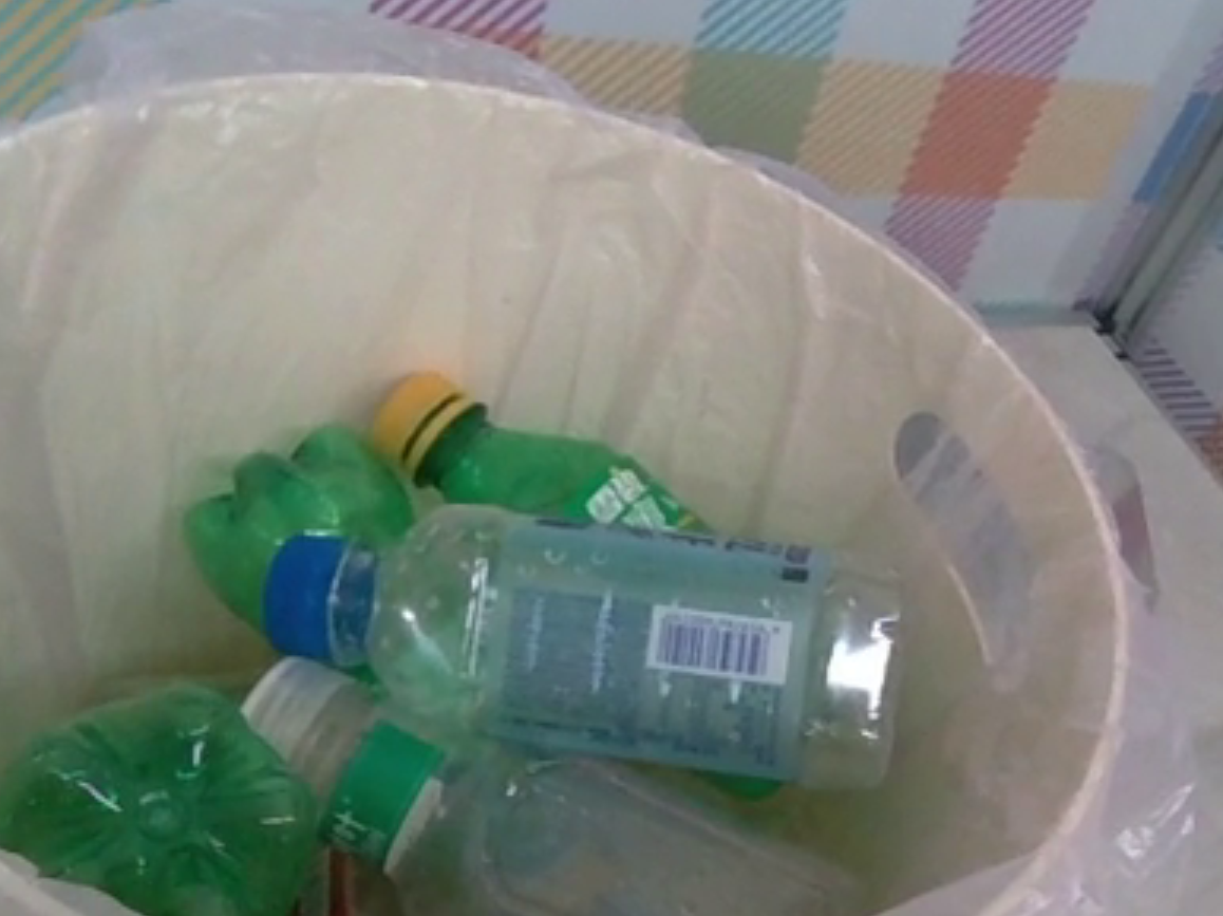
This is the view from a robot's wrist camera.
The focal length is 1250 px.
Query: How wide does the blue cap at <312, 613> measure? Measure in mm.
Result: 26
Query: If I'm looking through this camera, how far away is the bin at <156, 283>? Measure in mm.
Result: 307
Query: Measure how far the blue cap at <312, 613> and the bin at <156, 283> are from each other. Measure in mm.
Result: 90
